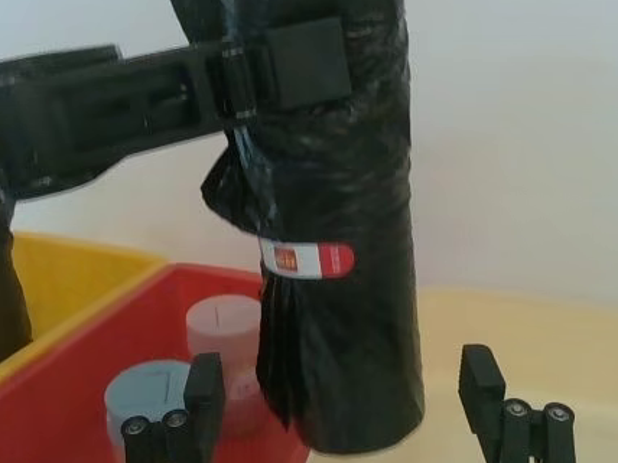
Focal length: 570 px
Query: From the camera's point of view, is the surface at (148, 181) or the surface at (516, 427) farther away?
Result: The surface at (148, 181).
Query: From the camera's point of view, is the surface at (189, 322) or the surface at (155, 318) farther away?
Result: The surface at (155, 318).
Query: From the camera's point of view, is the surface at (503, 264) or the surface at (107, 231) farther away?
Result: The surface at (107, 231).
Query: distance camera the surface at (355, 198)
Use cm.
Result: 15.0 cm.
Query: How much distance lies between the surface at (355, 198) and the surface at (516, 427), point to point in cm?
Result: 7.2 cm.
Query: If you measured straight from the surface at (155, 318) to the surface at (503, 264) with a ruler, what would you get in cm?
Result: 27.5 cm.
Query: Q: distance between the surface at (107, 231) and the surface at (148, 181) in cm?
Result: 7.5 cm.
